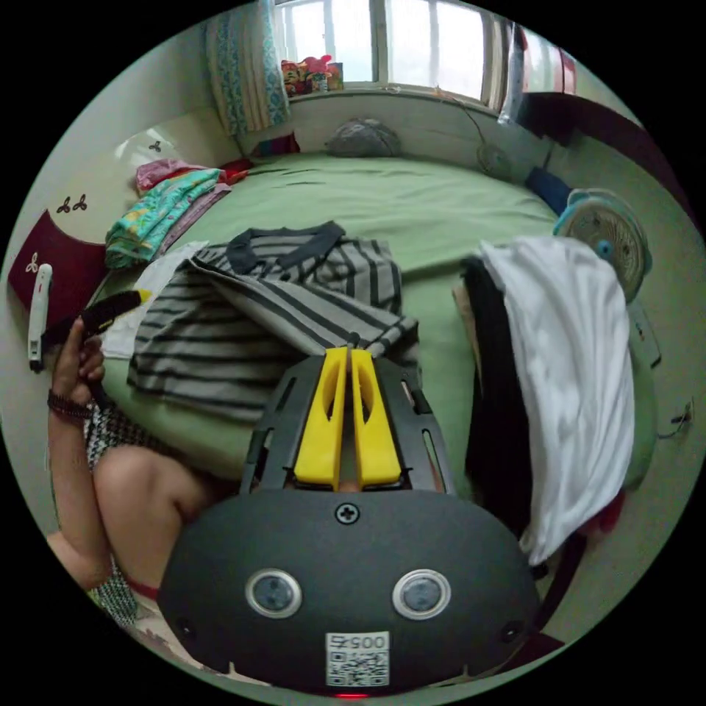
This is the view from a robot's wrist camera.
Input: Find which of the spot at (296,179) and the spot at (393,223) lies farther from the camera.
Output: The spot at (296,179)
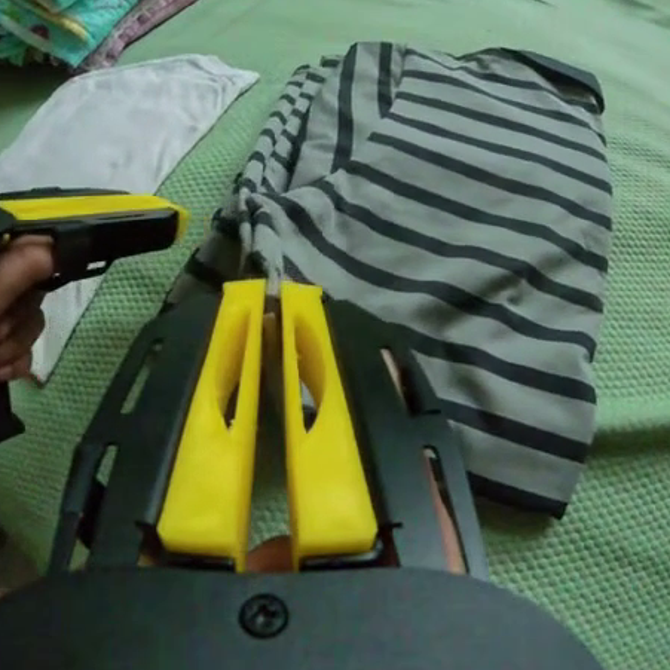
Input: Find which of the spot at (323,115) and the spot at (201,39) lies farther from the camera.
Output: The spot at (201,39)
